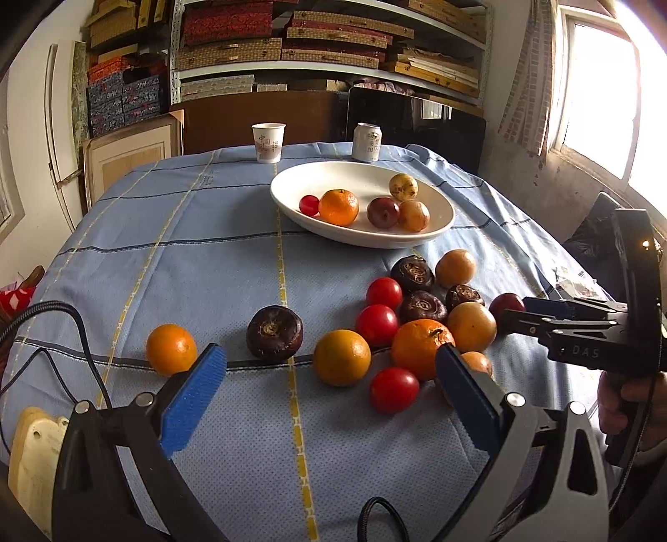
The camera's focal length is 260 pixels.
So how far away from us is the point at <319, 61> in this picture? 98.8 centimeters
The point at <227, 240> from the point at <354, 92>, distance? 120.4 centimeters
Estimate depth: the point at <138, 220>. 30.0 centimeters
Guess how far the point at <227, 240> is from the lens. 28.0 centimeters
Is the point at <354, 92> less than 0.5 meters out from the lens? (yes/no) no
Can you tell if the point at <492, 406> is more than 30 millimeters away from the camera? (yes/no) yes
